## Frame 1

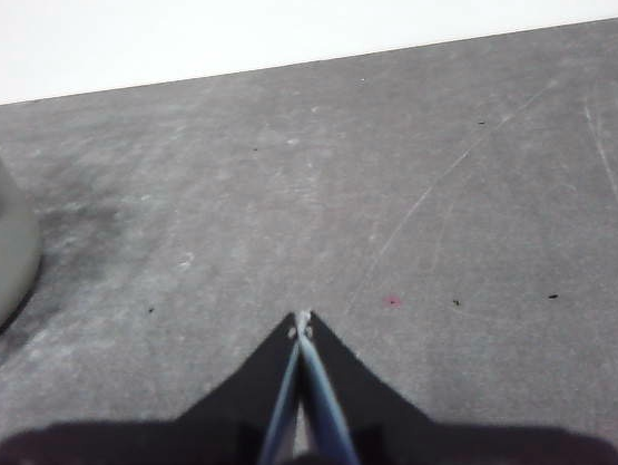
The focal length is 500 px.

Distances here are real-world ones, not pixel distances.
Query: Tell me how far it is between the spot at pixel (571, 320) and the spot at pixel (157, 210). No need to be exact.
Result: 33cm
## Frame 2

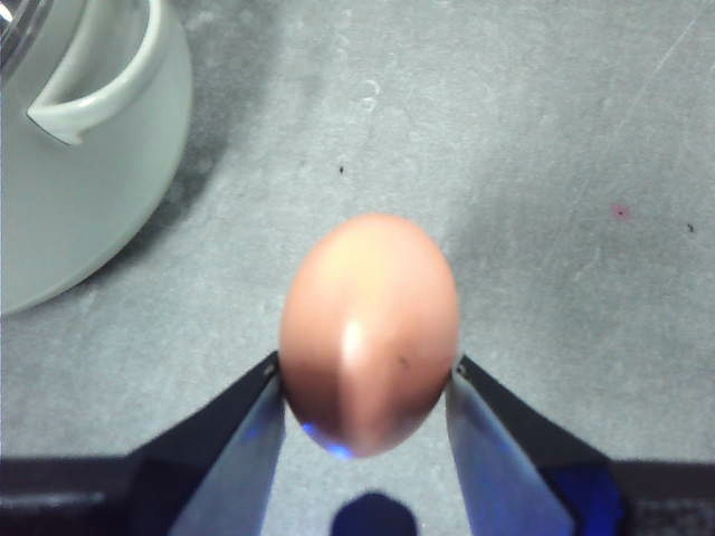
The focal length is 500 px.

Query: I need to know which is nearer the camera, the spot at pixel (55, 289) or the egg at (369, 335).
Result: the egg at (369, 335)
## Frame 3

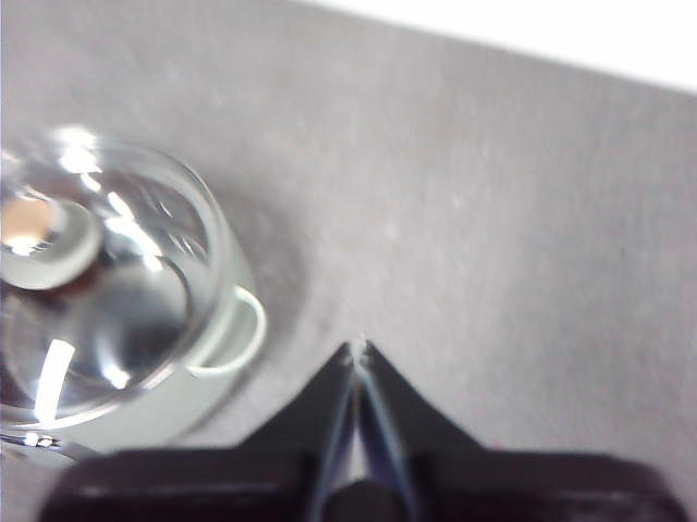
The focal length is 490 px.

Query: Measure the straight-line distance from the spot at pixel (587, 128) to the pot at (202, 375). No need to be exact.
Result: 54cm
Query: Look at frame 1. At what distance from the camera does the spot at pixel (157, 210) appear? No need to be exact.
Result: 45cm
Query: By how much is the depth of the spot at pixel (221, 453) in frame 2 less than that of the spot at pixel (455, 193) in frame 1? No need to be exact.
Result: 31cm
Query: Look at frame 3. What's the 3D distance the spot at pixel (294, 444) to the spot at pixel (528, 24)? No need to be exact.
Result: 72cm
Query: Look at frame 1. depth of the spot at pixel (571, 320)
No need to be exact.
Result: 27cm
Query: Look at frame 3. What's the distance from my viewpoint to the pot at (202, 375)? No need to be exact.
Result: 36cm
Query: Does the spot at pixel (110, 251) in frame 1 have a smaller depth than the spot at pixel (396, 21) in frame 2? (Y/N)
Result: N
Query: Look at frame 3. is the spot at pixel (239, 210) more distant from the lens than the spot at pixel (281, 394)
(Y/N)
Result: Y
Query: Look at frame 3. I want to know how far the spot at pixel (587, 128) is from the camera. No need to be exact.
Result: 62cm
